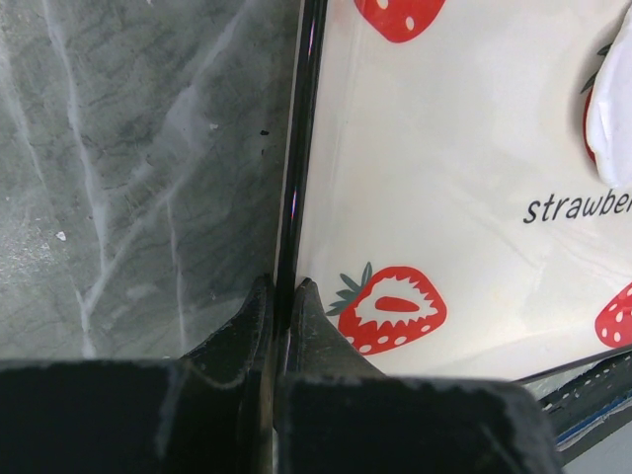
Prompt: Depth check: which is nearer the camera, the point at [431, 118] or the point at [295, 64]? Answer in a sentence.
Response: The point at [295, 64] is the nearer one.

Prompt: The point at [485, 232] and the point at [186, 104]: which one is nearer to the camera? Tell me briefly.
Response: the point at [186, 104]

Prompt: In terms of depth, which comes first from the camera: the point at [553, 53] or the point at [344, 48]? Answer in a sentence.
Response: It's the point at [344, 48].

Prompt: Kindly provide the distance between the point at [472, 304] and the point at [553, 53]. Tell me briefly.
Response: 0.113 m or so.

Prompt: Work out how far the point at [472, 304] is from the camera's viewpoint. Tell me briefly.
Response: About 0.207 m from the camera.

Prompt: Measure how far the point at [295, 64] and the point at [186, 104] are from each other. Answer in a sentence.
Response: It's about 0.033 m.

